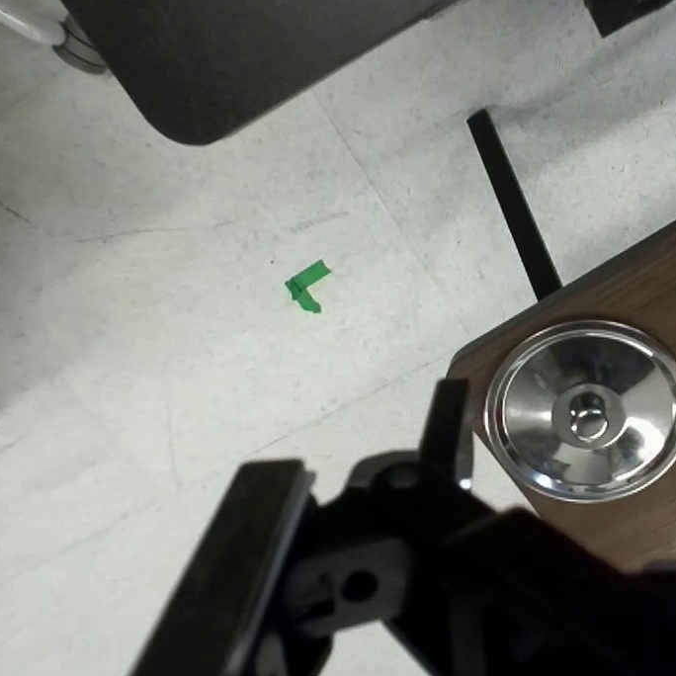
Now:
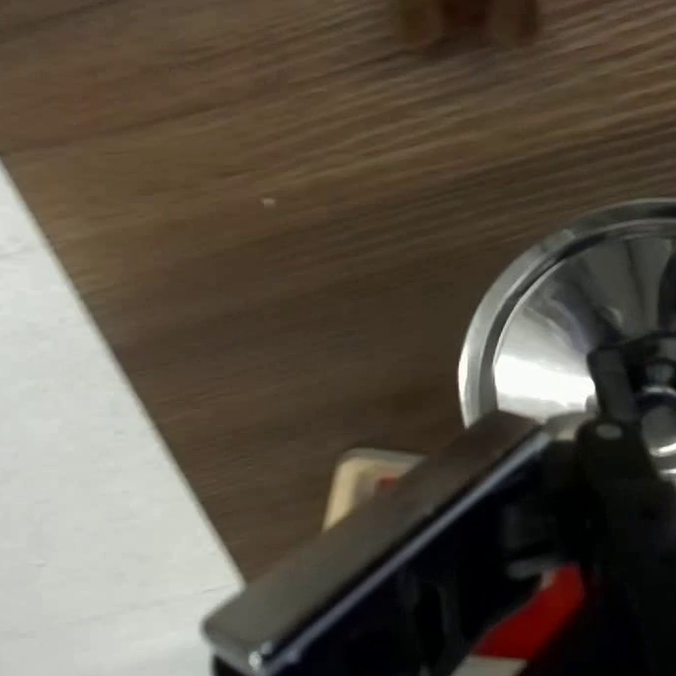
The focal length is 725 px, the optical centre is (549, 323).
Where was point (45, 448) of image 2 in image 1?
hidden
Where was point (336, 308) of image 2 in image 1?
out of view
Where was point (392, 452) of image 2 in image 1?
out of view
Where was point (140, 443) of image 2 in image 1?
hidden
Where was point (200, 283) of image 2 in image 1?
[628, 505]
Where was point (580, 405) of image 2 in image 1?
out of view
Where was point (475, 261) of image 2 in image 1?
out of view
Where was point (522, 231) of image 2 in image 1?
out of view
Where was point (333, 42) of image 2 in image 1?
out of view
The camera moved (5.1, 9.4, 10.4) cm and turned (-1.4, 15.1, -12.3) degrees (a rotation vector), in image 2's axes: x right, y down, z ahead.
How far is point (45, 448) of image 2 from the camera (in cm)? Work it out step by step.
Same point in image 1: hidden, so can't triangulate
Estimated depth ~ 110.9 cm
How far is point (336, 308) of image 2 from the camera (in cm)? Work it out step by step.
Same point in image 1: out of view, so can't triangulate
Estimated depth ~ 27.2 cm
